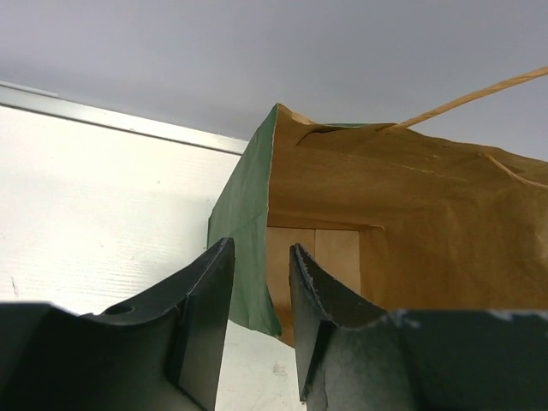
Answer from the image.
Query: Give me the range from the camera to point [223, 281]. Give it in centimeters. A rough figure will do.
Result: Somewhere near 11 cm.
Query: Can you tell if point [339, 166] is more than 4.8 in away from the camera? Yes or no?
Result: Yes
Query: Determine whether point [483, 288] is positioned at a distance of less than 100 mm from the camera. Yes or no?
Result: No
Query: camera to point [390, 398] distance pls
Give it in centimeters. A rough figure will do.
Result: Its depth is about 3 cm.
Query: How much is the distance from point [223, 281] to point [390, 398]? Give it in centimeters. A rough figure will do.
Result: Roughly 9 cm.
